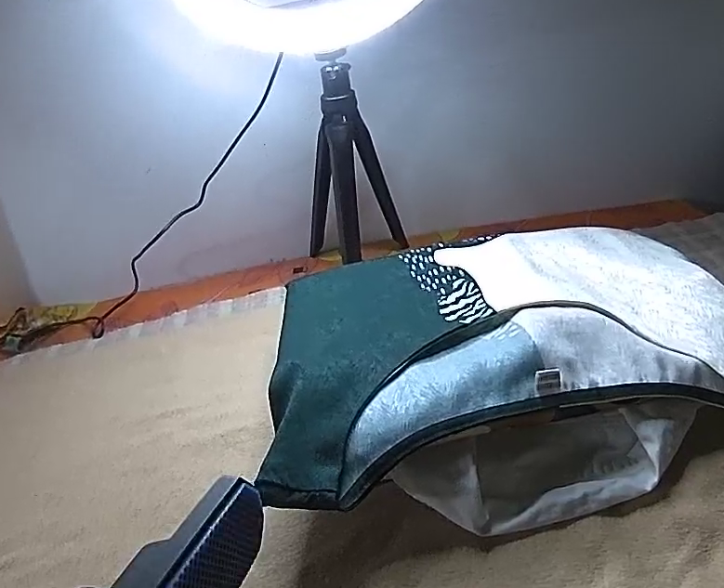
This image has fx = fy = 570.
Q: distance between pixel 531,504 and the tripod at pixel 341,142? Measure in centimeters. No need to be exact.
35
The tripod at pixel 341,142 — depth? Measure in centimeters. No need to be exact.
51
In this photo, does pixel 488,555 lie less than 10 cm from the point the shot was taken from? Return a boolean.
False
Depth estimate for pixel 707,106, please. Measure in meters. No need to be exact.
0.59
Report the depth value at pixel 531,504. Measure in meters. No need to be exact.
0.30
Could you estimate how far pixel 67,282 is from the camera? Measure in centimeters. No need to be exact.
62
